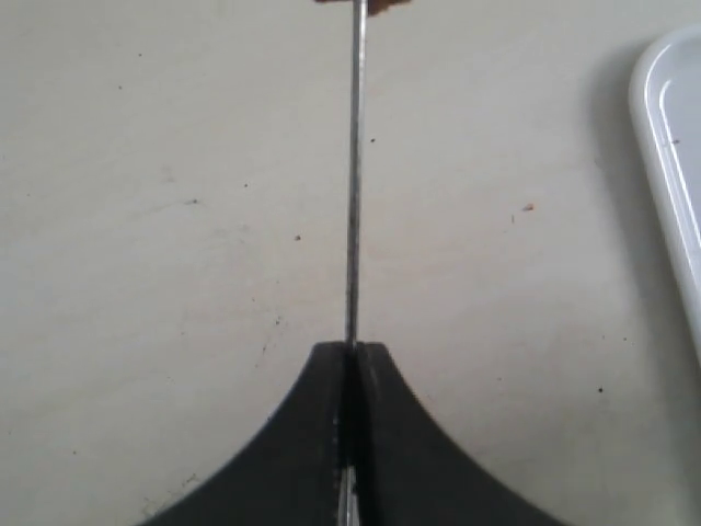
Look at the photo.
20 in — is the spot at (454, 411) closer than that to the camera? yes
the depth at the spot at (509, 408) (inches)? about 8.9 in
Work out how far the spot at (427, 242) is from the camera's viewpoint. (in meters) about 0.226 m
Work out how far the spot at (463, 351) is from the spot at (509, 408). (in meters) about 0.030 m
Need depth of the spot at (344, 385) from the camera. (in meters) about 0.098 m
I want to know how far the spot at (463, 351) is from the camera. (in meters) about 0.225 m
